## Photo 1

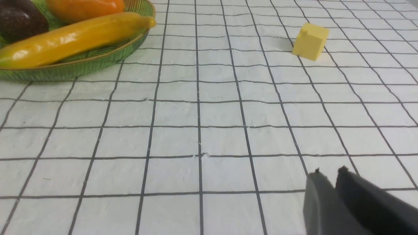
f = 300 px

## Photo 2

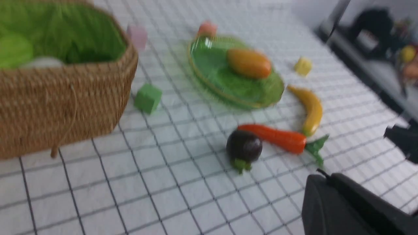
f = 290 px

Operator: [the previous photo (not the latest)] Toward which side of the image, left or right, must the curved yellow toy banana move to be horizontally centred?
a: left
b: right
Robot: b
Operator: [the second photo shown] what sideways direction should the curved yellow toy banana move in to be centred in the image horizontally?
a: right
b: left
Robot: b
